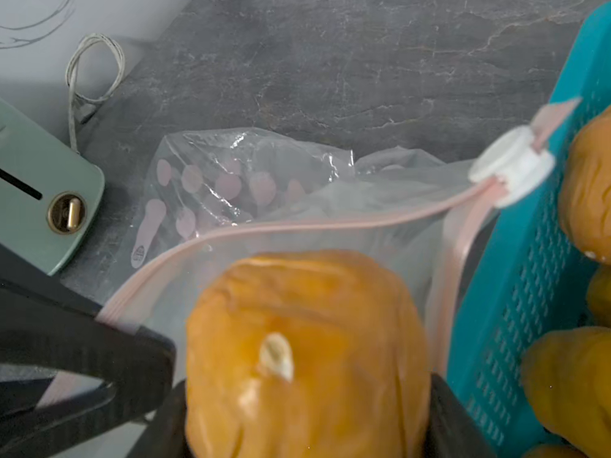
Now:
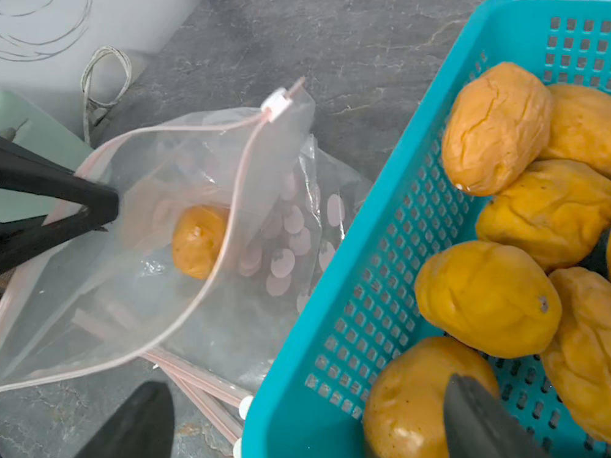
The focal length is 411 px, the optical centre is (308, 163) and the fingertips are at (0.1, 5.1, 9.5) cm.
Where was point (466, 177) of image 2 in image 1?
[605, 246]
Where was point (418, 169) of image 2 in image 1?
[534, 230]
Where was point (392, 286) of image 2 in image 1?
[497, 382]
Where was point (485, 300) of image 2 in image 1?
out of view
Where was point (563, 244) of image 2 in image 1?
out of view
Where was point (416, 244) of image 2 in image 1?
[522, 323]
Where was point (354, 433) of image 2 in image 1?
out of view
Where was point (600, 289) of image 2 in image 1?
out of view
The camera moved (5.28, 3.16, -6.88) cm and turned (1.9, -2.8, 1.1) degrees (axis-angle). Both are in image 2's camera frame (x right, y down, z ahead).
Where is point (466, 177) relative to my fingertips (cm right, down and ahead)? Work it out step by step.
Same point in image 1: (605, 246)
Lens distortion: small
With the camera's turn undone = (605, 246) rotated by (-1.9, 2.8, -1.1) degrees = (641, 258)
Disparity in x = 641 - 466 = 175 px
Pixels from centre = 641 - 308 = 333 px
Depth = (focal length * move right - pixels from centre * move ahead) / disparity = (411 * 5.28 - 333 * (-6.88)) / 175 = (2170.08 - (-2291.04)) / 175 = 4461.12 / 175 = 25.5 cm
Right of the camera = (x - centre x) * depth / focal length = (466 - 308) * 25.5 / 411 = 9.8 cm
Down from the camera = (y - centre y) * depth / focal length = (177 - 163) * 25.5 / 411 = 0.9 cm
Offset = (right, down, depth) - fingertips = (9.8, 0.9, 25.5) - (0.1, 5.1, 9.5) = (9.7, -4.2, 16.0) cm
Would the fingertips close on that exact spot? no
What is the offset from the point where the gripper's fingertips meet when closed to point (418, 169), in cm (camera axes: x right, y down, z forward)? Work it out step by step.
Same point in image 1: (534, 230)
Lens distortion: small
With the camera's turn undone = (534, 230) rotated by (-1.9, 2.8, -1.1) degrees = (564, 242)
Disparity in x = 564 - 418 = 146 px
Pixels from centre = 564 - 308 = 256 px
Depth = (focal length * move right - pixels from centre * move ahead) / disparity = (411 * 5.28 - 256 * (-6.88)) / 146 = (2170.08 - (-1761.28)) / 146 = 3931.36 / 146 = 26.9 cm
Right of the camera = (x - centre x) * depth / focal length = (418 - 308) * 26.9 / 411 = 7.2 cm
Down from the camera = (y - centre y) * depth / focal length = (169 - 163) * 26.9 / 411 = 0.4 cm
Offset = (right, down, depth) - fingertips = (7.2, 0.4, 26.9) - (0.1, 5.1, 9.5) = (7.1, -4.7, 17.4) cm
Would the fingertips close on that exact spot? no
